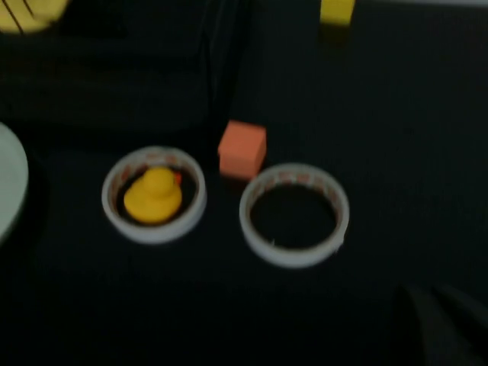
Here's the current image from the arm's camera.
Ignore everything else; how wide is the yellow duck at pixel column 153, row 198? Use a full sentence.
Width-wise, the yellow duck at pixel column 153, row 198 comes in at 5.4 cm.
i need the depth for the plate
Use a full sentence.
Along the camera's viewing axis, the plate is 45.4 cm out.
